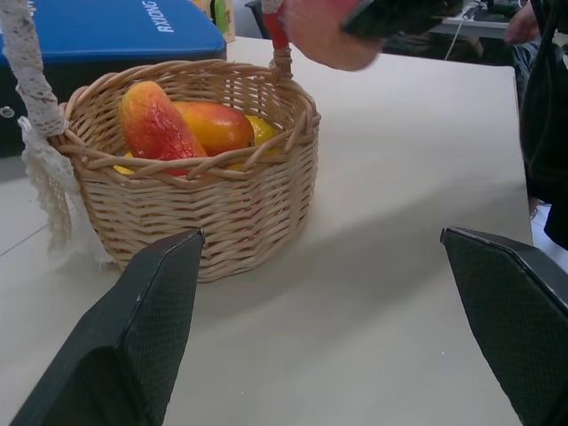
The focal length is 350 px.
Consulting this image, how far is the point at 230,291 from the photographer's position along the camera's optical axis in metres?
0.243

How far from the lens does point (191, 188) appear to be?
7.61 inches

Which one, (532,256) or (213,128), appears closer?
(532,256)

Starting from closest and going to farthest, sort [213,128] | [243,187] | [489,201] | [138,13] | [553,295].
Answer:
[553,295], [243,187], [213,128], [489,201], [138,13]

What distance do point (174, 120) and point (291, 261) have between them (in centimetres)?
13.1

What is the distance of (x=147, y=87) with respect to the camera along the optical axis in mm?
242

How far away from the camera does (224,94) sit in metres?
0.338

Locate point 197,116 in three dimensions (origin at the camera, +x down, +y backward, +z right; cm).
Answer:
(-7.8, -27.9, -6.9)

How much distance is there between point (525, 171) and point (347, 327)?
0.981 feet

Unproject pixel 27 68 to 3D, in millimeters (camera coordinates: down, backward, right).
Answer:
(-70, -166, -123)

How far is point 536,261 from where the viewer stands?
0.231 ft

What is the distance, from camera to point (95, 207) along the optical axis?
21.6cm

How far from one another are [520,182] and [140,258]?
41.9 cm

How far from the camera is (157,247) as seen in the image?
0.080 m

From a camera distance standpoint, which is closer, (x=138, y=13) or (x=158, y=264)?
(x=158, y=264)

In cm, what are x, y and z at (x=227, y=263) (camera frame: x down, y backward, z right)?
(3.2, -23.4, -3.7)

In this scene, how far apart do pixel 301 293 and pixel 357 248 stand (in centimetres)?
6.5

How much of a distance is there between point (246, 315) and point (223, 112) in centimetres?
16.2

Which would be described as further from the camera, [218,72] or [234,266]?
[218,72]

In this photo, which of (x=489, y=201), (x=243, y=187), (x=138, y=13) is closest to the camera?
(x=243, y=187)

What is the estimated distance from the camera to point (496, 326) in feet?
0.254

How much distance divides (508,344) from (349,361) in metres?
0.144

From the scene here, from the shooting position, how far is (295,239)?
0.943ft
